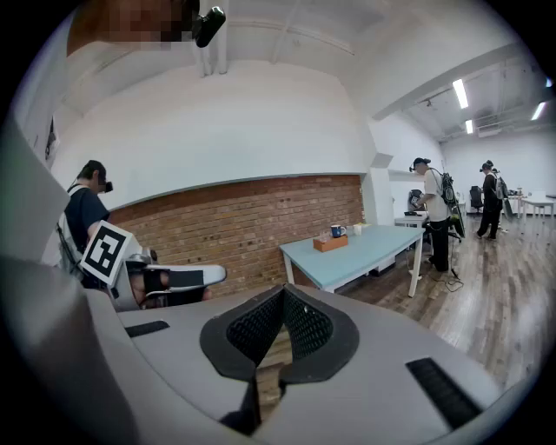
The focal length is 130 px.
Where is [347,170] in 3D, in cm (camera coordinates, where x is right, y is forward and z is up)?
(72.3, 134.8, 58.3)

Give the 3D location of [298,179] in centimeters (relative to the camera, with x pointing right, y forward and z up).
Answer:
(15.1, 132.8, 44.6)

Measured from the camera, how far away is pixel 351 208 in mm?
1540

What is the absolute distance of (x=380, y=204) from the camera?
144.5cm

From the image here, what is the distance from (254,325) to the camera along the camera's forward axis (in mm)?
70

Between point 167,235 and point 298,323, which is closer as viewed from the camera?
point 298,323

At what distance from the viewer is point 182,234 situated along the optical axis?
1.038 meters

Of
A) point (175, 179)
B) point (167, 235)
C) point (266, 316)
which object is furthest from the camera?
point (167, 235)

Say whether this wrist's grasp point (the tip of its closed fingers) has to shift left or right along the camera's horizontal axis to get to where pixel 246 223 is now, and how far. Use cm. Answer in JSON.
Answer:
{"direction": "left", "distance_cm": 34.4}

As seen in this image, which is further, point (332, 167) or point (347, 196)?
point (347, 196)

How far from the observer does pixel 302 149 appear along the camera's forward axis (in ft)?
3.899

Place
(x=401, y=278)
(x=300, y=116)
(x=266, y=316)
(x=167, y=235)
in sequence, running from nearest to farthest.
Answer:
(x=266, y=316)
(x=167, y=235)
(x=300, y=116)
(x=401, y=278)

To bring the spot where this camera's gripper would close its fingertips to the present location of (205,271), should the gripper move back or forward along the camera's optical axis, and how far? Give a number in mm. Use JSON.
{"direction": "forward", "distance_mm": 44}

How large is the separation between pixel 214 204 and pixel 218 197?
75mm

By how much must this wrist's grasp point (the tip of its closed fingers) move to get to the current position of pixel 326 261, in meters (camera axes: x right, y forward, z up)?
(0.265, 0.659, -0.184)

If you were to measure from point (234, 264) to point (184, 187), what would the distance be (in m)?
0.819

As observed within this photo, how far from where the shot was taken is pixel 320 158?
1243mm

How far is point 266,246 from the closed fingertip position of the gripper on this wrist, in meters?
1.181

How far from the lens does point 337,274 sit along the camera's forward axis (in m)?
0.591

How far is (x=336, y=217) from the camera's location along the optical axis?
1.480m

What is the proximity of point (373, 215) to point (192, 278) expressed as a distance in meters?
1.842

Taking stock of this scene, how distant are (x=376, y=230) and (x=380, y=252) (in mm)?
575

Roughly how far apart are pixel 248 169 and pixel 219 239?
0.676 metres

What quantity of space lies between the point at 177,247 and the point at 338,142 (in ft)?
6.558

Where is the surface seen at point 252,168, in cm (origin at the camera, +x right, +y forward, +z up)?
(-27.1, 106.8, 46.6)

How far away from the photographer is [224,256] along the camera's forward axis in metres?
1.154

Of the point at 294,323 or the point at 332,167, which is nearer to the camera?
the point at 294,323
